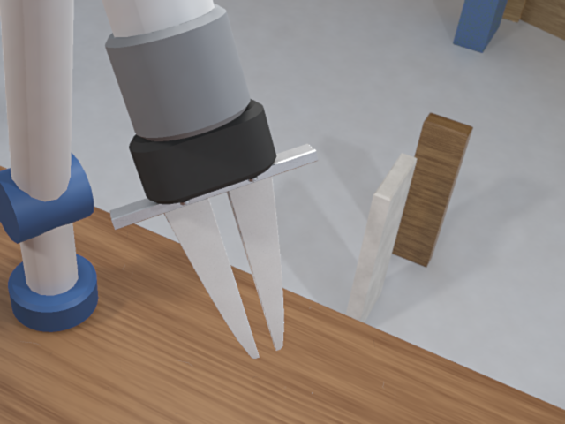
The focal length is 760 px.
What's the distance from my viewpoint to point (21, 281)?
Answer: 70.5 cm
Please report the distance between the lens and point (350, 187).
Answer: 220.4 cm
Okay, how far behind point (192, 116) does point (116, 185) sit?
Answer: 177.2 cm
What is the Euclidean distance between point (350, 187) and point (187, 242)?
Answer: 184.6 cm
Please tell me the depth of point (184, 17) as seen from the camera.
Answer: 32.1 cm
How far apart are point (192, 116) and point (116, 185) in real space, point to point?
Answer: 182.2 cm
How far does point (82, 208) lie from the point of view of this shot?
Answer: 64.4 cm
